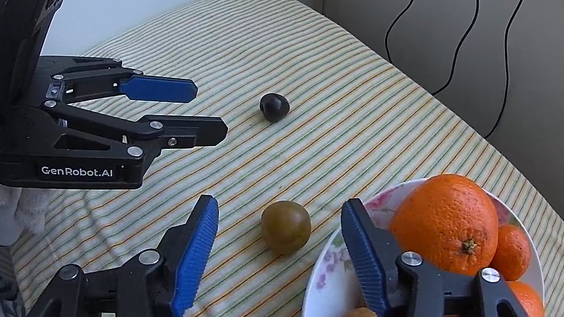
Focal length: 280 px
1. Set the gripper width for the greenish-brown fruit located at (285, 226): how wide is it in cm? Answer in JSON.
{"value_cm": 3.1}
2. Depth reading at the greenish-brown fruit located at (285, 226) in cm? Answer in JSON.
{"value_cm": 16.2}
